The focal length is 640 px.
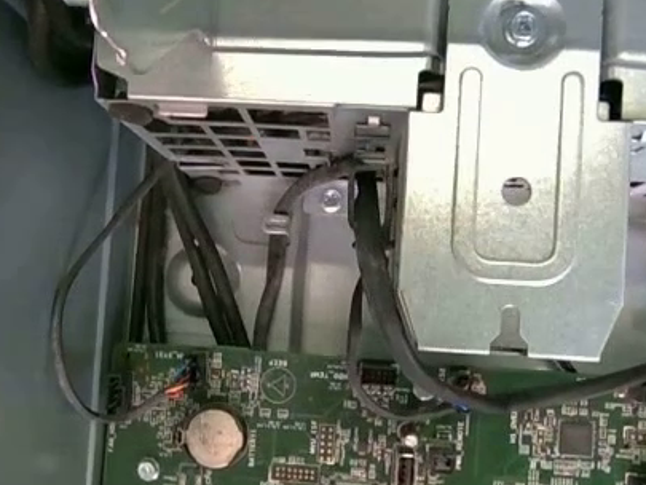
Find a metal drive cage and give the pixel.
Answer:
(519, 153)

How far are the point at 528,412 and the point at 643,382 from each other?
0.04m

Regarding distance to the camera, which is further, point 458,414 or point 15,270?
point 458,414

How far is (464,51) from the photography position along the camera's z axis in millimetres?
143

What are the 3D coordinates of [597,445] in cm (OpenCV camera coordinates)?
(9.3, 6.9, 21.1)

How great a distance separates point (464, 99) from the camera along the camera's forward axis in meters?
0.14

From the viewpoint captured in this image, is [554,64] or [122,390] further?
[122,390]

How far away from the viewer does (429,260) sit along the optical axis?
5.46 inches

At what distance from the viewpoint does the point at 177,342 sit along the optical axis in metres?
0.24

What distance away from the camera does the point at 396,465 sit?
0.695 feet

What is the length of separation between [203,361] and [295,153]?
8.0 cm

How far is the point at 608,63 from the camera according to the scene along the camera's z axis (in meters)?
0.14

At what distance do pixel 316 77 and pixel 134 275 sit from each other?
125 millimetres

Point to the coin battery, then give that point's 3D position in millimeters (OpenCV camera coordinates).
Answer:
[217, 437], at (-36, 66, 211)

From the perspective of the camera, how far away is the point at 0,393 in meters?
0.16

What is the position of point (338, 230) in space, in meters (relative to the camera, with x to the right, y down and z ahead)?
(0.006, -0.004, 0.236)

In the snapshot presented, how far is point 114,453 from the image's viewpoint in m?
0.22

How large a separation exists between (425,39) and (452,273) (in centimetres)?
5.3
